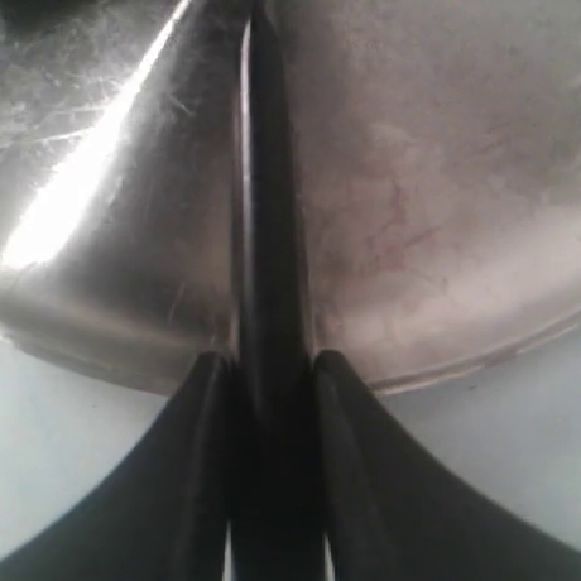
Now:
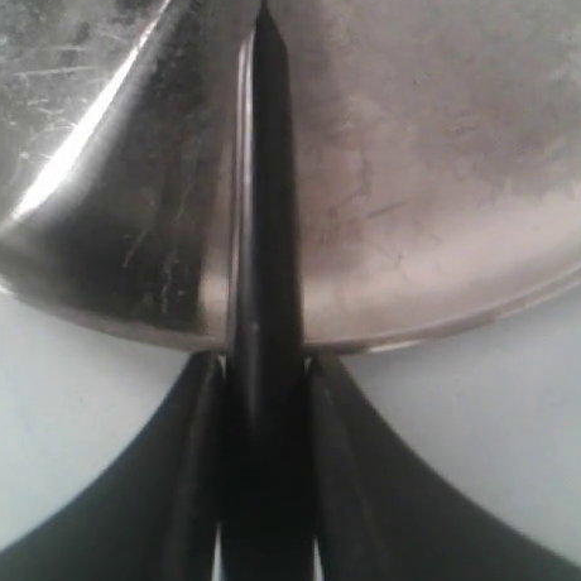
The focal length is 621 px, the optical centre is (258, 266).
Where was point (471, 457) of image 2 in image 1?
[473, 453]
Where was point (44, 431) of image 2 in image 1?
[46, 433]
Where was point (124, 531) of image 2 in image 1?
on the gripper
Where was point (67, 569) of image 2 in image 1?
on the gripper
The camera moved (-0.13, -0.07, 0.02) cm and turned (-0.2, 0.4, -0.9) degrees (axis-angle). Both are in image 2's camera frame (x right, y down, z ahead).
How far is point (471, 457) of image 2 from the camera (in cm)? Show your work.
Match in image 1: (473, 453)
Lens distortion: small
With the camera's turn undone = (473, 453) rotated by (0.2, -0.4, 0.9) degrees = (465, 454)
Parallax in x = 465 − 471 = -6 px, too small to triangulate
Depth by eye ≈ 13.6 cm
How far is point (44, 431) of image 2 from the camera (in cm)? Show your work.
Match in image 1: (46, 433)
Lens distortion: small
With the camera's turn undone = (46, 433) rotated by (0.2, -0.4, 0.9) degrees = (39, 428)
Parallax in x = 39 − 44 = -5 px, too small to triangulate
Depth by eye ≈ 14.5 cm
